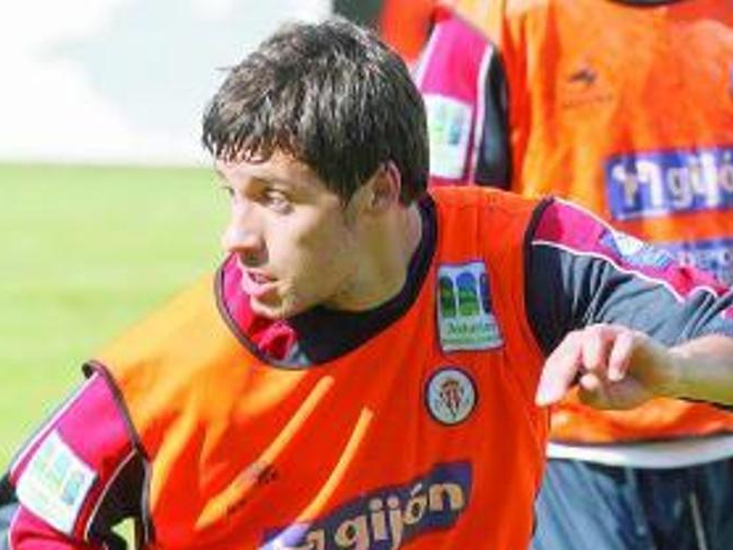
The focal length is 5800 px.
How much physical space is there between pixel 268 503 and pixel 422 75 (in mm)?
3335

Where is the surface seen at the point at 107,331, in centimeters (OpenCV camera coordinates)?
(-117, 26, 2617)

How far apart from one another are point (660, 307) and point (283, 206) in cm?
79

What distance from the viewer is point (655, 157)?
1199 cm

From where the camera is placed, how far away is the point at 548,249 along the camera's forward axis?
8.95 meters

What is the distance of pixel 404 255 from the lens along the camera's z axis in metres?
8.84

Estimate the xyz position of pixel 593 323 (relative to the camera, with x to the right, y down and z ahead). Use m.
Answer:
(0.35, 0.07, 8.85)

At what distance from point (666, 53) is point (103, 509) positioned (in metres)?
3.76

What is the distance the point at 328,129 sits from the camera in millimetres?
8281

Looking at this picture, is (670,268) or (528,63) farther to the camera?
(528,63)

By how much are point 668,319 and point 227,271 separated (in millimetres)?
671

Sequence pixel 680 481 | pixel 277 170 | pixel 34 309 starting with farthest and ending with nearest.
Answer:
pixel 34 309 > pixel 680 481 > pixel 277 170

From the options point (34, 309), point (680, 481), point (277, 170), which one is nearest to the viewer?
point (277, 170)

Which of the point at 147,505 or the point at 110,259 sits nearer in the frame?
the point at 147,505

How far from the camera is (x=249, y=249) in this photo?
8.26m

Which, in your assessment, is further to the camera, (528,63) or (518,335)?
(528,63)

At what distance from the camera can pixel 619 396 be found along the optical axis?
763 cm

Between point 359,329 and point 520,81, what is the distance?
3.19 metres

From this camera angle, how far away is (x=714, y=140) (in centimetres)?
1208

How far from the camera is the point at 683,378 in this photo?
803cm

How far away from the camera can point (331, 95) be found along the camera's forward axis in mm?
8305

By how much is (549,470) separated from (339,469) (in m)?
3.11

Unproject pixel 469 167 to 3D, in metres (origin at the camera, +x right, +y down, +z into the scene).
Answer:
(0.21, -0.22, 11.88)
